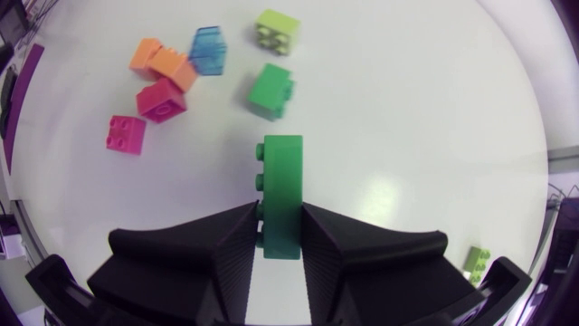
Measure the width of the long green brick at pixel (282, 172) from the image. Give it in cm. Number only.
1.9

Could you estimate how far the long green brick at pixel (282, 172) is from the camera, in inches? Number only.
4.0

